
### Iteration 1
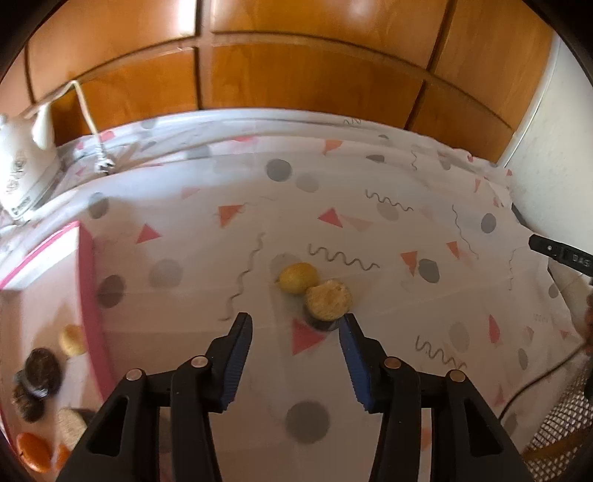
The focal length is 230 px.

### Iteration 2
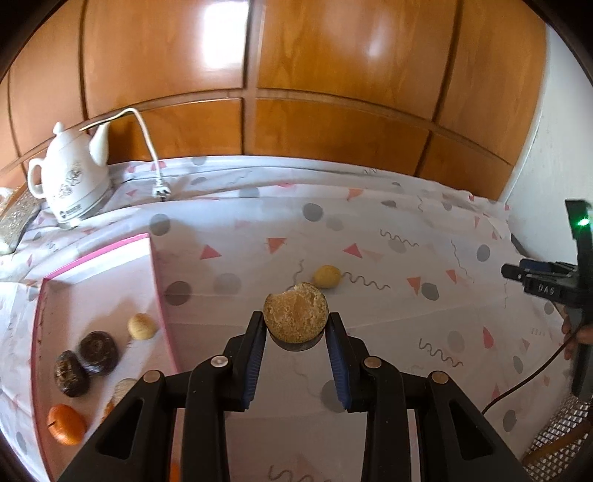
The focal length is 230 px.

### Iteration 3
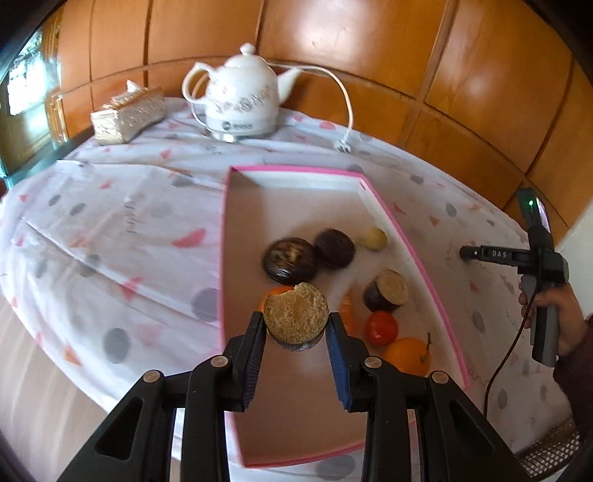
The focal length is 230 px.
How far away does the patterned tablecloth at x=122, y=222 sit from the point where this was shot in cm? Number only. 21.5
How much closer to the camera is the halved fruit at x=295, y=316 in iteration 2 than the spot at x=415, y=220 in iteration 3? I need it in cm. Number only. 21.8
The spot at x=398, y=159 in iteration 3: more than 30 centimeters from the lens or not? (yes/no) Yes.
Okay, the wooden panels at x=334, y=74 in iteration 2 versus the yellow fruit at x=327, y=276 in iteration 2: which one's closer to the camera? yellow fruit
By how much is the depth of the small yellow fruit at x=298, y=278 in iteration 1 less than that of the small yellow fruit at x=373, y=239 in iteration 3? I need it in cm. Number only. 7.3
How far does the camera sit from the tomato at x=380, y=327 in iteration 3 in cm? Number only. 16.3
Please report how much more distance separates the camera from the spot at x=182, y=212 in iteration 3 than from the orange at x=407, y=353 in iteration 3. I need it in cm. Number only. 10.0
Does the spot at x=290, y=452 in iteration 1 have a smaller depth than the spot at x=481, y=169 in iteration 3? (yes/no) Yes.
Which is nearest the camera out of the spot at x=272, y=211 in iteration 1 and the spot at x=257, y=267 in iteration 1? spot at x=257, y=267 in iteration 1
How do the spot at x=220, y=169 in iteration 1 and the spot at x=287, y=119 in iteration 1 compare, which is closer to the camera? spot at x=220, y=169 in iteration 1
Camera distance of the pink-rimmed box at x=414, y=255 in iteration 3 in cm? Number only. 21.5
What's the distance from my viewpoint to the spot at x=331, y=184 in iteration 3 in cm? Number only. 30.1
